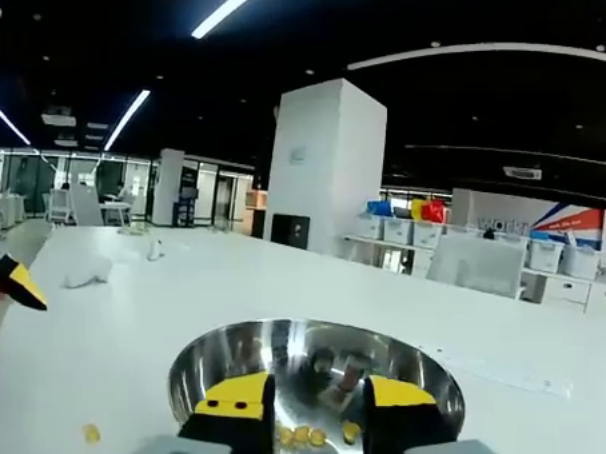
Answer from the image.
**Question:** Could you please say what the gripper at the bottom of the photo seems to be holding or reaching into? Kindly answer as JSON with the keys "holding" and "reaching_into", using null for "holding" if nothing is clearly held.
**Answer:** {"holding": null, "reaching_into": "shiny metal bowl"}

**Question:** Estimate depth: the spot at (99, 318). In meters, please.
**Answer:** Roughly 0.35 metres.

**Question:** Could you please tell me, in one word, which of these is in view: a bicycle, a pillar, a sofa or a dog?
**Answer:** Pillar

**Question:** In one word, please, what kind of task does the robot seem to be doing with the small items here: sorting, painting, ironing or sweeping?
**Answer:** Sorting

